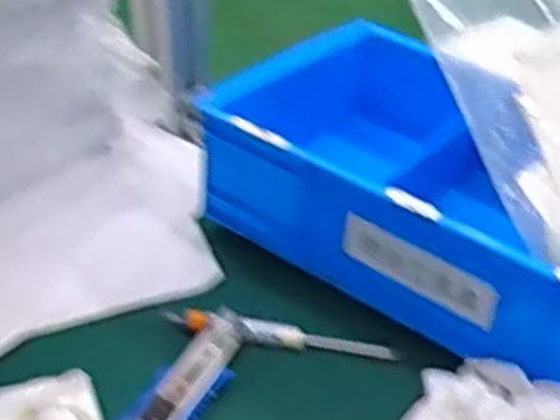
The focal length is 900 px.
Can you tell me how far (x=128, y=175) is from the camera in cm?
65.2

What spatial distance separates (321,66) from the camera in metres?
0.652

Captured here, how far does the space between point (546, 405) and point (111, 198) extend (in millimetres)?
325

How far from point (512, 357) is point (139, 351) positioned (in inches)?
8.75

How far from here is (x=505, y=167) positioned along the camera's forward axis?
509 millimetres

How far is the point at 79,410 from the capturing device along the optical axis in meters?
0.496

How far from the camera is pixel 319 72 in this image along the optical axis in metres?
0.654

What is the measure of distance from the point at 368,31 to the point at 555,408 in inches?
12.30

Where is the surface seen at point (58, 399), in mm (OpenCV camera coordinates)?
(-114, 98, 493)

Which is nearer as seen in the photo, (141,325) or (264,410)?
(264,410)

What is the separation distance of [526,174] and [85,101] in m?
0.294

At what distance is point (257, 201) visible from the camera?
59.4cm

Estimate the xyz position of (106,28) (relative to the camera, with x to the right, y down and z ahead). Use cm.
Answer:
(-10.9, -11.5, 58.0)

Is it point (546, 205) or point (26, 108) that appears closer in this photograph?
point (546, 205)

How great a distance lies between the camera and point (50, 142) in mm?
620

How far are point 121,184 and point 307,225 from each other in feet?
0.492

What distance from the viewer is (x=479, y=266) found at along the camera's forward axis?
0.499m

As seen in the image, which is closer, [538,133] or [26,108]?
[538,133]

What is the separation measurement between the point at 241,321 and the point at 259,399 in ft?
0.170

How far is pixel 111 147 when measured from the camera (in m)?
0.653

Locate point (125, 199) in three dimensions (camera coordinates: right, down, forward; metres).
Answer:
(-0.106, -0.008, 0.642)
